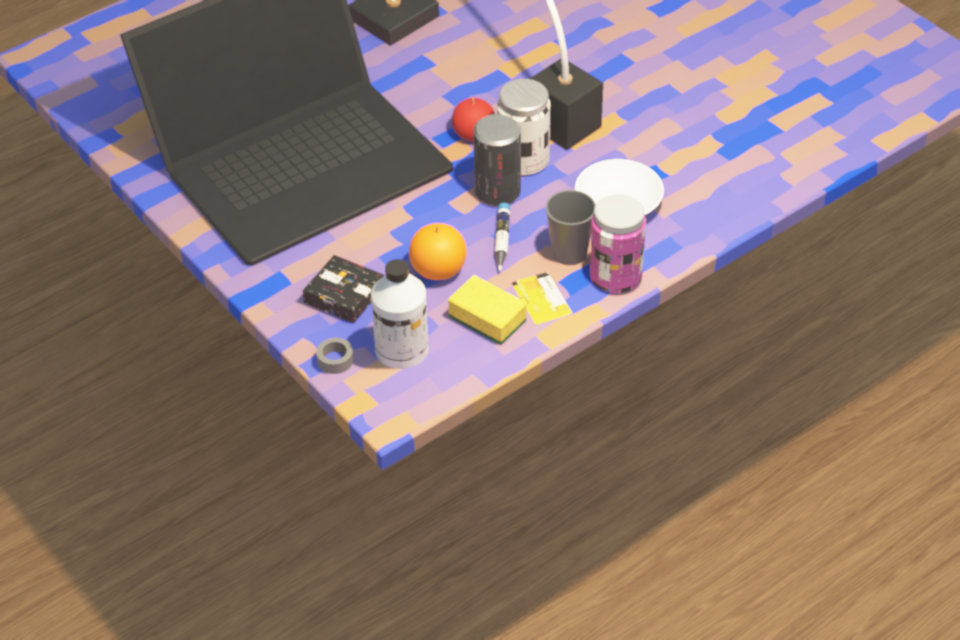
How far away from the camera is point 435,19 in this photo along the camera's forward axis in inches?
120.06

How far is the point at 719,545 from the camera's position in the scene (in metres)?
3.181

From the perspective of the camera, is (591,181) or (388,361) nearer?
(388,361)

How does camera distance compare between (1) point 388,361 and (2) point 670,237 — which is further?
(2) point 670,237

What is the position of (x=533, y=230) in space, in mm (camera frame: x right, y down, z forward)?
(75, -125, 2715)

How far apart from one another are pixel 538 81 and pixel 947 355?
3.553 feet

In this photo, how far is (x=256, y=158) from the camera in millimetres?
2808

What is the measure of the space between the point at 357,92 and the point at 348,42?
0.076 metres

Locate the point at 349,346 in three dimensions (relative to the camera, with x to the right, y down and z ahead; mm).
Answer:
(-171, 35, 2540)

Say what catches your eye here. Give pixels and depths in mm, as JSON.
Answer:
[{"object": "box", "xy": [342, 288], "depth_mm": 2604}, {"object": "cup", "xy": [570, 225], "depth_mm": 2596}]

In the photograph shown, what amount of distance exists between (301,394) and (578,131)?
33.75 inches

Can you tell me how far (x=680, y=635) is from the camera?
3.060 metres

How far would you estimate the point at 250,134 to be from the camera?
2.843 meters

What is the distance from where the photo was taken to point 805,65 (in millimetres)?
2958

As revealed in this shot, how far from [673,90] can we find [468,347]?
60.8 cm

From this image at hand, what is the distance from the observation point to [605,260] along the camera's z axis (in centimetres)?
258.1

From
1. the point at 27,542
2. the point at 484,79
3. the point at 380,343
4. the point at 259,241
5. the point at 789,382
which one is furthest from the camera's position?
the point at 789,382

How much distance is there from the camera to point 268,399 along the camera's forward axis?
134.46 inches
